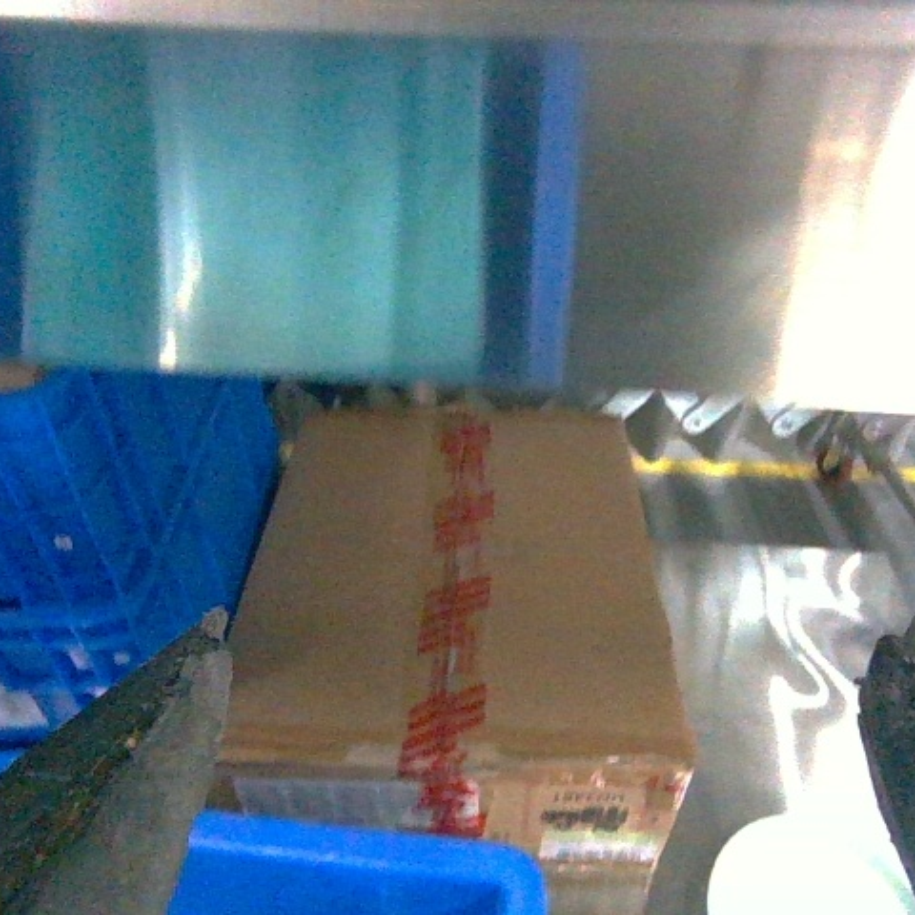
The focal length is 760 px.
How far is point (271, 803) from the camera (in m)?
0.586
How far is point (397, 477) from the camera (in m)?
0.801
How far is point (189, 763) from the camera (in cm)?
8.7
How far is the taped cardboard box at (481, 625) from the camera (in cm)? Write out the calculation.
Physical size ~ 37.8 cm
Endpoints: (250, 576), (671, 666)
Size in the image = sqrt((671 - 250)**2 + (666 - 576)**2) = 431 px
Depth = focal length * physical size / size in the image = 760 * 37.8 / 431 = 66.7 cm
